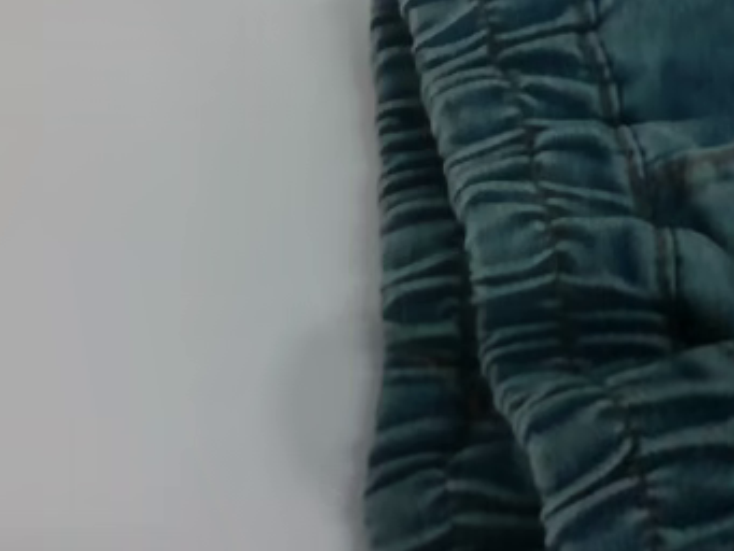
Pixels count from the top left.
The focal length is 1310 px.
Tell me the distance from the camera to the spot at (717, 539). Tell me briefly.
About 242 millimetres.
is the elastic waistband at (543, 354) nearer to camera compared to the spot at (63, 190)
(Y/N)
Y
please estimate depth for the spot at (371, 171)
Tell me briefly.
Maybe 301 millimetres.
what depth is the spot at (33, 272) at
Tell me briefly.
About 295 millimetres.
